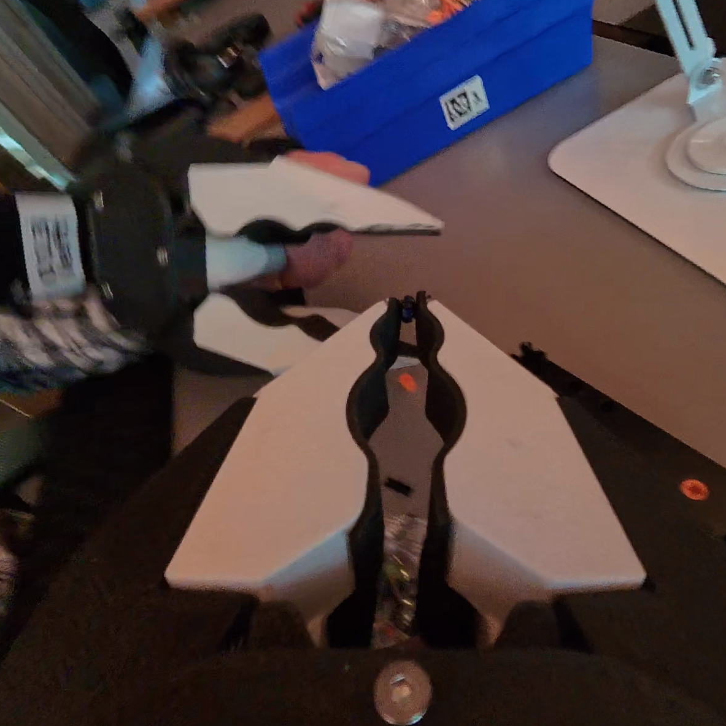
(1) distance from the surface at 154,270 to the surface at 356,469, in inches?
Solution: Around 6.6 in.
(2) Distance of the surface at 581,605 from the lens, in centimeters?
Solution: Around 6.0 cm.
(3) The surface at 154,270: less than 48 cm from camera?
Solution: Yes.
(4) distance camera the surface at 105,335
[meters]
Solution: Around 0.385 m.
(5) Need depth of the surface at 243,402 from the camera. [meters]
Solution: Around 0.095 m.
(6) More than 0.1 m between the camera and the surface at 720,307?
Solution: Yes.
